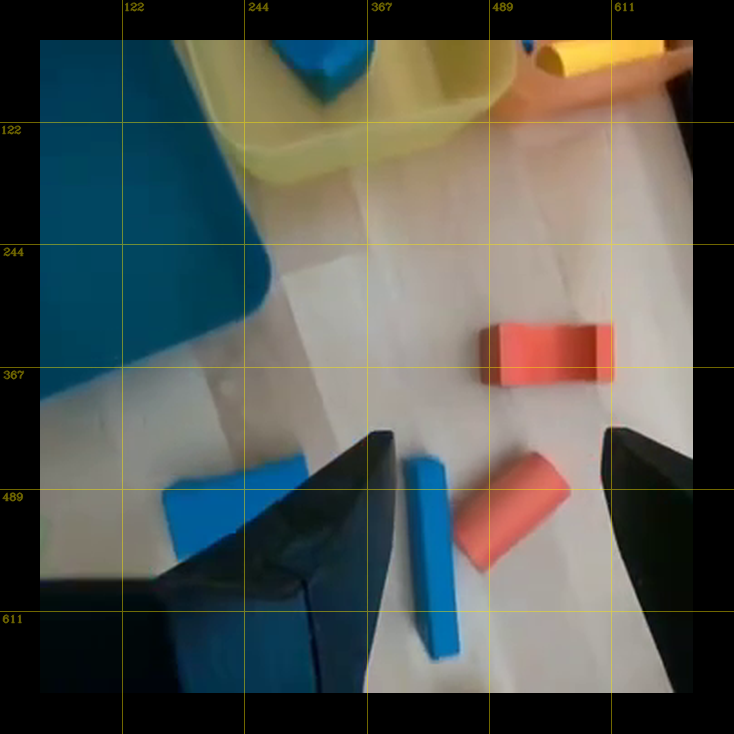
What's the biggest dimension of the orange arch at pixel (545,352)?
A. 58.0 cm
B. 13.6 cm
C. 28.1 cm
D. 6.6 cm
D

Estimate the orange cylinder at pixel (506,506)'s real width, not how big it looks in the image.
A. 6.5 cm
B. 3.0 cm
B

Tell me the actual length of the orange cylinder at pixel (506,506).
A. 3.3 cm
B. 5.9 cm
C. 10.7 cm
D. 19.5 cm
B

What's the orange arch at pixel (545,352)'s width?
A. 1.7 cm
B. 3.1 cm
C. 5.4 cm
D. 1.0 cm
B

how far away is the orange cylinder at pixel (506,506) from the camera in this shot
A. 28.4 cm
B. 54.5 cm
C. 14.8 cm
A

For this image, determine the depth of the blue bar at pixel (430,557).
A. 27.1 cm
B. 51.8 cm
A

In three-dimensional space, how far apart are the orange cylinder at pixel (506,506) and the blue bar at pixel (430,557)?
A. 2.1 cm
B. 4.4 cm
B

